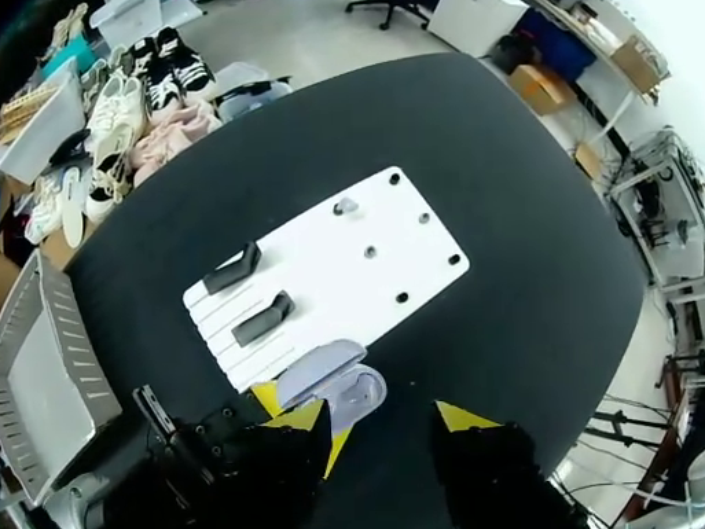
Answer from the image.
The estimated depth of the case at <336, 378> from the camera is 13 centimetres.
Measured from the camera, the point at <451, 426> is 8 centimetres away.
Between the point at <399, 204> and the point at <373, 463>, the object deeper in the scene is the point at <399, 204>.
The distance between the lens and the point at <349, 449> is 27 centimetres.
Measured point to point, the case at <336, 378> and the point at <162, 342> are 25 centimetres apart.
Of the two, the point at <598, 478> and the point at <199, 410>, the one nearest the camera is the point at <199, 410>.
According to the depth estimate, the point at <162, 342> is 27 centimetres from the camera.
